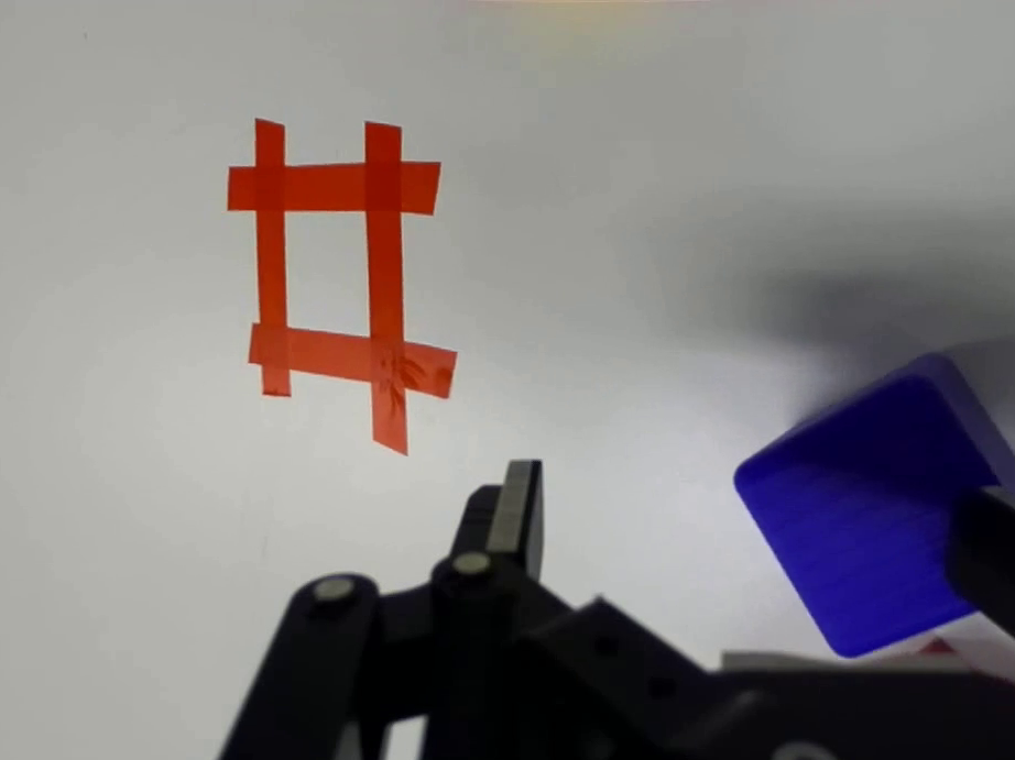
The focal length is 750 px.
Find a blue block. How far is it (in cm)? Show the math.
Location: (851, 487)
Endpoints: (836, 405), (962, 616)
Apparent size = √((962 - 836)² + (616 - 405)²) = 246 px
Actual size ≈ 5.0 cm
Depth = focal length · actual size / apparent size = 750 · 5.0 / 246 = 15.2 cm
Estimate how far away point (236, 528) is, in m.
0.361
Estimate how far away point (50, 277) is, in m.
0.413
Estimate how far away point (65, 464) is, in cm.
43.5
